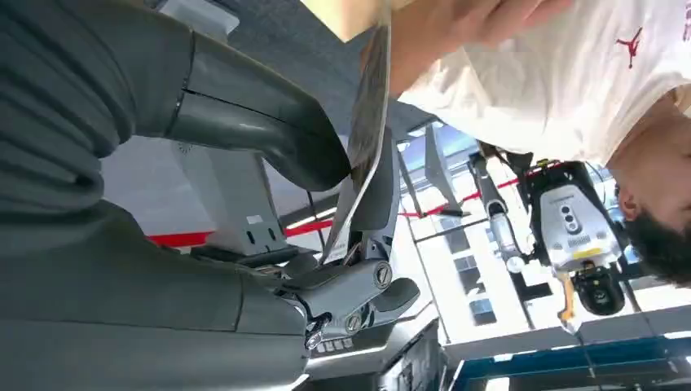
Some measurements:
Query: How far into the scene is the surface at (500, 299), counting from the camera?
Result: 563.3 cm
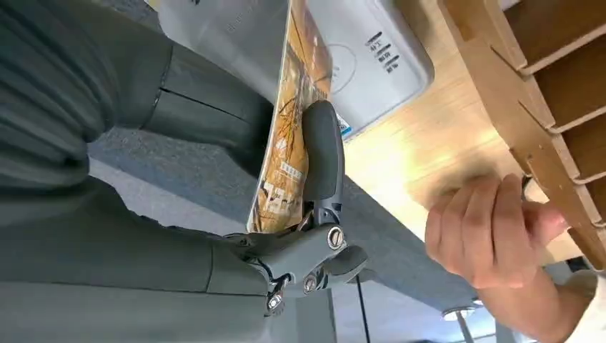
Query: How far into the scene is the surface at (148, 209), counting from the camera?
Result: 156.1 cm
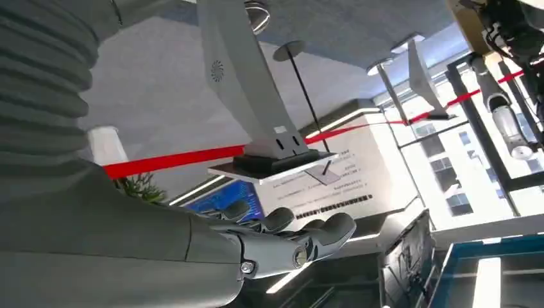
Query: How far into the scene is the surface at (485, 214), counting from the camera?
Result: 500.5 cm
